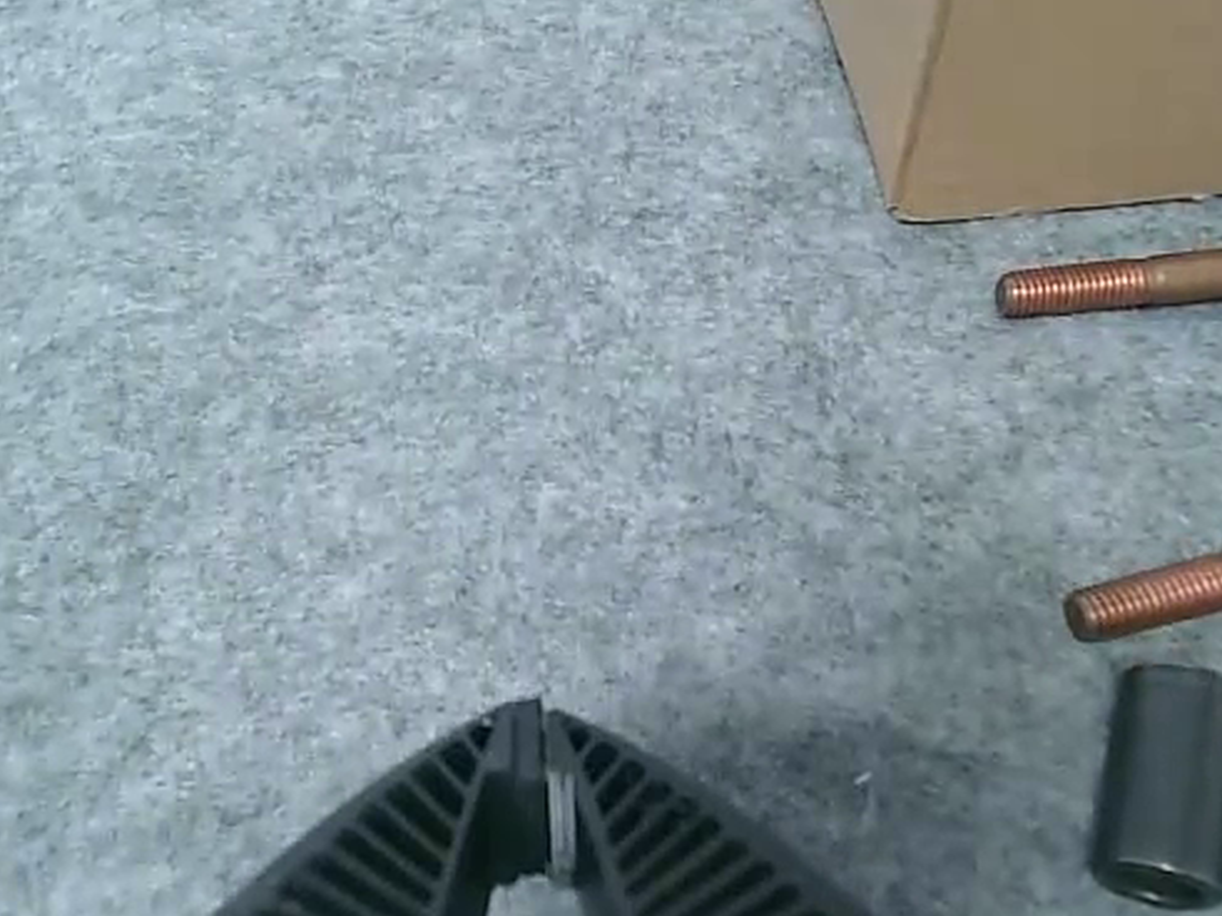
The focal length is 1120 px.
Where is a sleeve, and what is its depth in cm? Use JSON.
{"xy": [1163, 780], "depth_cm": 16.7}
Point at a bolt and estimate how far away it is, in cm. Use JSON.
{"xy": [1188, 272], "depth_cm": 22.3}
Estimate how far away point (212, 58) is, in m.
0.274
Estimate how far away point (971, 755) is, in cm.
18.5
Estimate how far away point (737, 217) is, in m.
0.246
